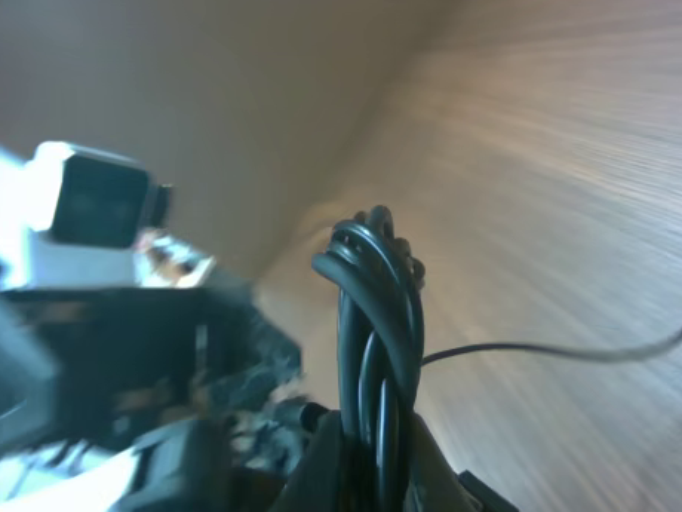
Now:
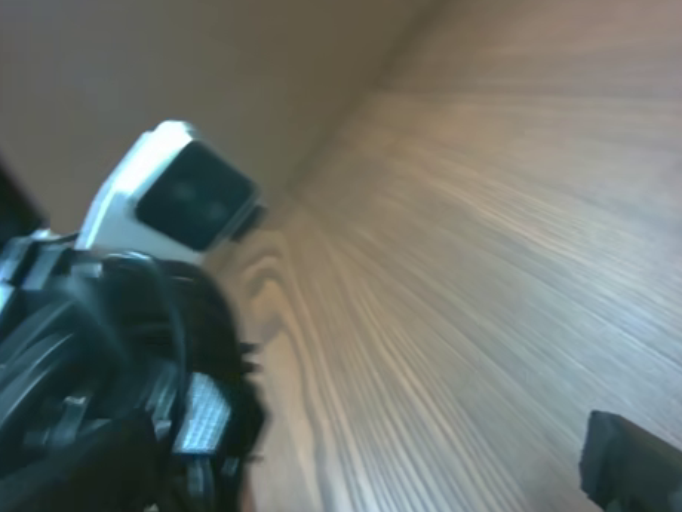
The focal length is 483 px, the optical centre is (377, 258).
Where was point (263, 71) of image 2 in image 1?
[309, 46]
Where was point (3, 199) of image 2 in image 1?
moved
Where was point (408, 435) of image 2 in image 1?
[478, 383]
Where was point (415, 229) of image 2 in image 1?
[473, 185]
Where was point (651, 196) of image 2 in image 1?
out of view
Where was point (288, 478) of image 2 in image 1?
hidden
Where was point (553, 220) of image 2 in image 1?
[616, 161]
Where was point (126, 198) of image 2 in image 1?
moved
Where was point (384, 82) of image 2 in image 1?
[431, 42]
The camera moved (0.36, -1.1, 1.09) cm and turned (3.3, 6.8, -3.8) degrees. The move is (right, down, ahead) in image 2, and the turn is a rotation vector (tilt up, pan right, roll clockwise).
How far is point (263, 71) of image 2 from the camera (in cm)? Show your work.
Match in image 1: (309, 46)
Lens distortion: small
Corrected for the turn = (309, 46) rotated by (-3.3, -6.8, 3.8) degrees = (265, 68)
Shift in y = 68 − 71 = -3 px, too small to triangulate
Estimated depth ≈ 78.3 cm
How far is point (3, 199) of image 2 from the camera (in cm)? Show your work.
Match in image 1: it moved, so can't triangulate
Estimated depth ≈ 21.8 cm
